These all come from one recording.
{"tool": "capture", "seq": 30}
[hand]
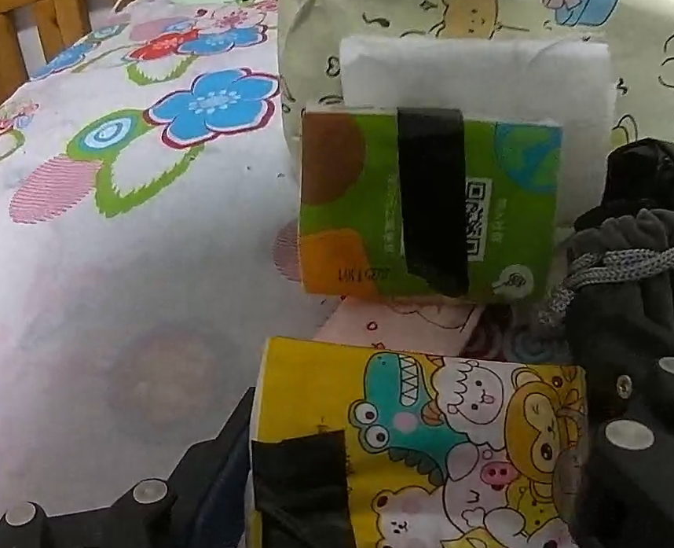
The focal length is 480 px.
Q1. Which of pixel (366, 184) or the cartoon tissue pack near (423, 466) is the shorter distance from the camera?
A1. cartoon tissue pack near (423, 466)

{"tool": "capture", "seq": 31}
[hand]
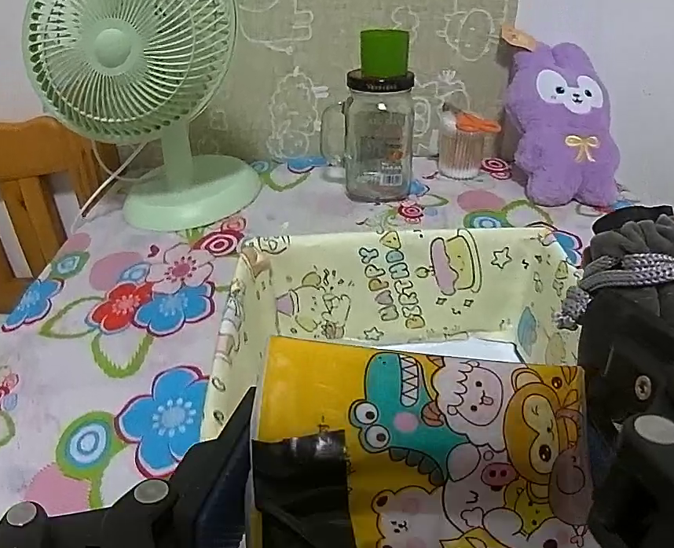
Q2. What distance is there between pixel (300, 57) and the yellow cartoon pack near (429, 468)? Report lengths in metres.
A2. 0.587

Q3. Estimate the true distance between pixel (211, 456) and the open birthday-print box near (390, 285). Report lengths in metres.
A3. 0.225

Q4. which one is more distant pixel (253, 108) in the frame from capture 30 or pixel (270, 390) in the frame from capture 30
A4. pixel (253, 108) in the frame from capture 30

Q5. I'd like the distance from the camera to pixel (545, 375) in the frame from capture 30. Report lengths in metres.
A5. 0.097

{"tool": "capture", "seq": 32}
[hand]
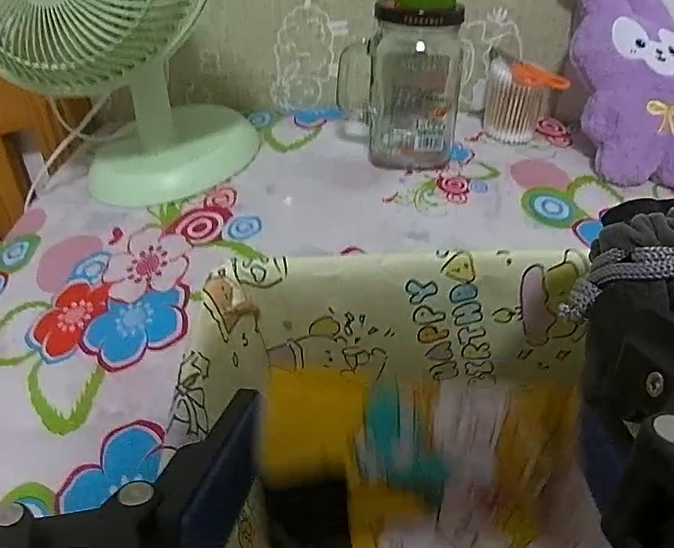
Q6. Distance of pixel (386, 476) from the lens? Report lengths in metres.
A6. 0.181

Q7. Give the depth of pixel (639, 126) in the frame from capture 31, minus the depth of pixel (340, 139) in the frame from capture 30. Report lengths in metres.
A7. 0.476

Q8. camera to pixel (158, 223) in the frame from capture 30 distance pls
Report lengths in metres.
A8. 0.195

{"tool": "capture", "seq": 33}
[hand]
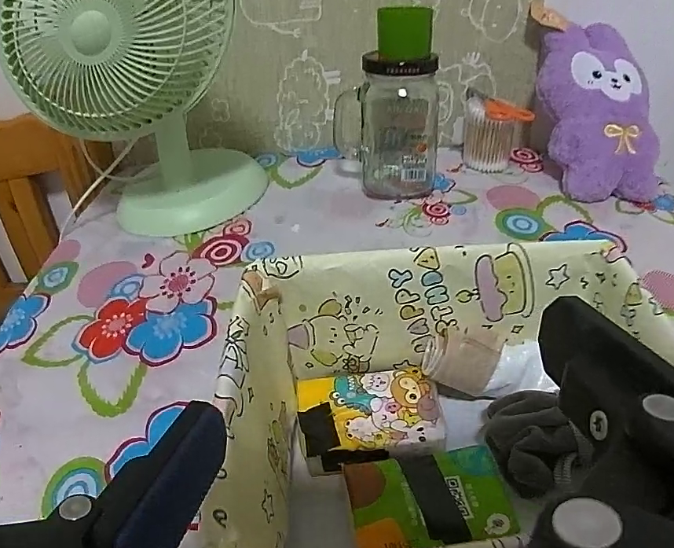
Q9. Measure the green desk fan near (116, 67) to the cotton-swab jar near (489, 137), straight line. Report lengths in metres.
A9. 0.381

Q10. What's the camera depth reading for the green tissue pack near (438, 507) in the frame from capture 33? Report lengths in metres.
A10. 0.189

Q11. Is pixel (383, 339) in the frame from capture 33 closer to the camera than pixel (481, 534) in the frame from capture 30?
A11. No

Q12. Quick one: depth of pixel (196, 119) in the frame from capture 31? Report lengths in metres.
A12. 0.630

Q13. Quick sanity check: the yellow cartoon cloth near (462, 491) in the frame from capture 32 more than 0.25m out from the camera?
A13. No

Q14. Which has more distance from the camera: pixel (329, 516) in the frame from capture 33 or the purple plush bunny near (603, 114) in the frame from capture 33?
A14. purple plush bunny near (603, 114) in the frame from capture 33

